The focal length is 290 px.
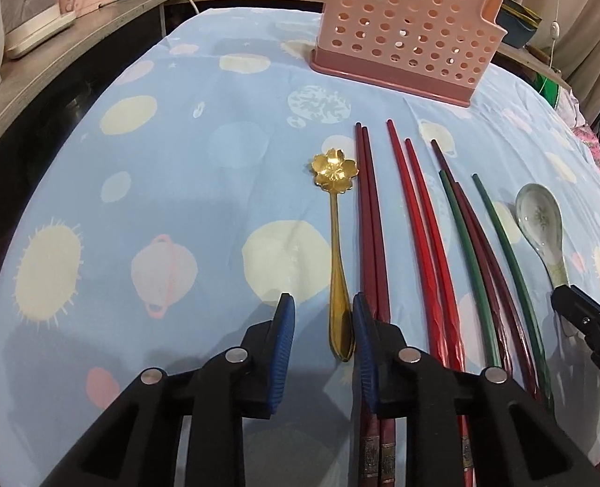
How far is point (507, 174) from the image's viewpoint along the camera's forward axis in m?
0.194

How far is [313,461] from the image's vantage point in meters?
0.094

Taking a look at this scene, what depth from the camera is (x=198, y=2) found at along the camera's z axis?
418mm

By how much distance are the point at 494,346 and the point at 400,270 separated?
69mm

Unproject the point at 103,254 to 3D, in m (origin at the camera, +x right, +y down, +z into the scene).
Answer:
(-0.106, 0.008, 0.128)

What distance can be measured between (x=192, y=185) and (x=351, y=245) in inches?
3.76

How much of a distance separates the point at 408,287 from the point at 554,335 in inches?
4.60

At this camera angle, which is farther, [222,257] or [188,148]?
[188,148]

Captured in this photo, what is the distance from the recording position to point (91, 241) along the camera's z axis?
131 millimetres

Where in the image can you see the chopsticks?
(420,239)

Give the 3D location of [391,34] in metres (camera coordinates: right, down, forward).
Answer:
(0.077, -0.184, 0.195)

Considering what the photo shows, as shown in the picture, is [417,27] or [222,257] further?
[417,27]

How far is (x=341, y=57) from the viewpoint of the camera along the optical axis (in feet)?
0.734

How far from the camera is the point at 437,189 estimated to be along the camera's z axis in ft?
0.572

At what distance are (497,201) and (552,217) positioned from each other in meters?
0.049

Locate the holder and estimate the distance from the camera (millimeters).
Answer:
[404,16], 177 millimeters

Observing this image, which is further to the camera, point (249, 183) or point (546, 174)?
point (546, 174)

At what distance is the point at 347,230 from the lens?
0.497 feet

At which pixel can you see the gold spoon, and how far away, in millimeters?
[338,259], 142 millimeters

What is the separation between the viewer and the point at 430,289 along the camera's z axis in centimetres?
13.6
